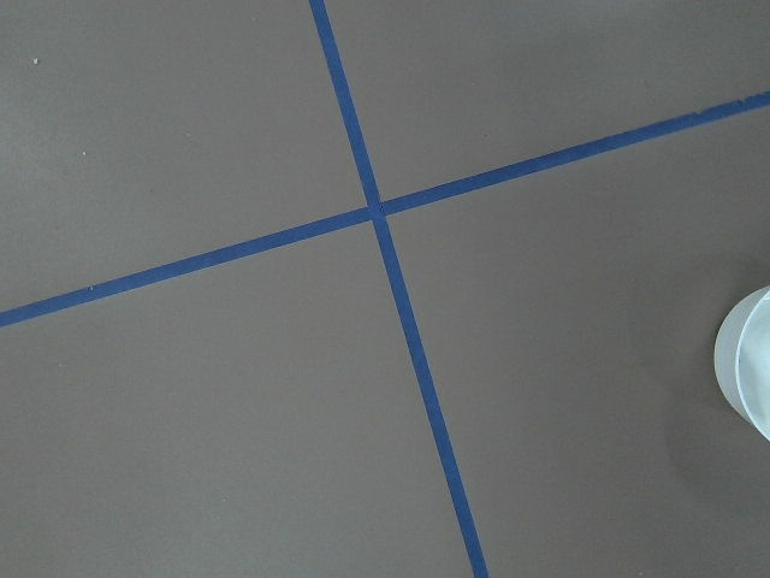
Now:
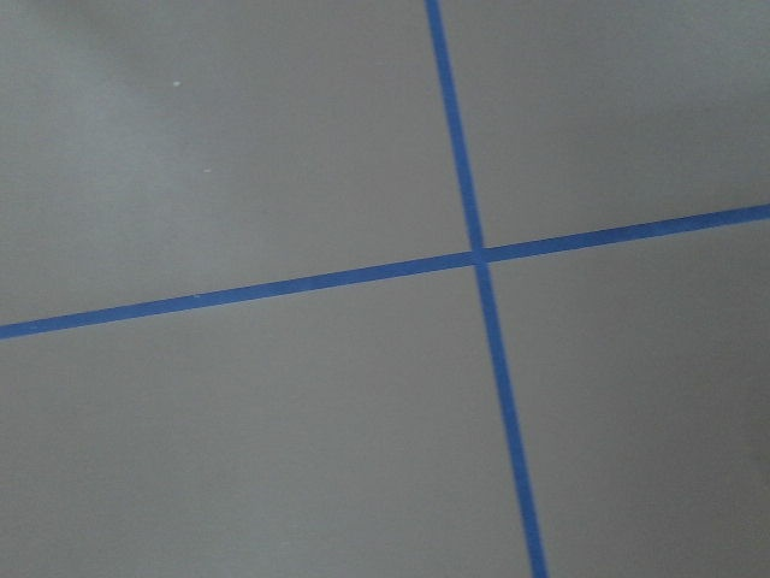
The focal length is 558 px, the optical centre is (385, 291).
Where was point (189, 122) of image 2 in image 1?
[52, 103]
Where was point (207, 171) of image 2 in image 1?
[81, 154]
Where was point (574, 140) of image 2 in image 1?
[454, 83]
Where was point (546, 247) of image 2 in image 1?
[439, 194]
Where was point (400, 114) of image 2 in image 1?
[277, 73]
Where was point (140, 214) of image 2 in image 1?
[15, 209]
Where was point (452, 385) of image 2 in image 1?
[365, 340]
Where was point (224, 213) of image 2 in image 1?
[107, 197]
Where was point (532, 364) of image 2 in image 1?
[438, 309]
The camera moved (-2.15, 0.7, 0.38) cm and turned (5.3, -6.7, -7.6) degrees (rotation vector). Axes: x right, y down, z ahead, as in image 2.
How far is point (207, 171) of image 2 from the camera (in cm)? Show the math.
Match in image 1: (81, 154)
Lens distortion: small
Without the rotation = (81, 154) rotated by (-5.3, 6.7, 7.6) degrees = (181, 181)
Parallax in x = 181 - 207 = -26 px
Pixels from centre = 181 - 385 = -204 px
Depth = (focal length * move right - pixels from centre * move ahead) / parallax = (558 * (-2.15) - (-204) * 0.38) / (-26) = (-1199.7 - (-77.52)) / (-26) = -1122.18 / (-26) = 43.2 cm
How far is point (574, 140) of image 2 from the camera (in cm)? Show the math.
Match in image 1: (454, 83)
Lens distortion: small
Without the rotation = (454, 83) rotated by (-5.3, 6.7, 7.6) degrees = (542, 151)
Parallax in x = 542 - 574 = -32 px
Pixels from centre = 542 - 385 = 157 px
Depth = (focal length * move right - pixels from centre * move ahead) / parallax = (558 * (-2.15) - 157 * 0.38) / (-32) = (-1199.7 - 59.66) / (-32) = -1259.36 / (-32) = 39.4 cm
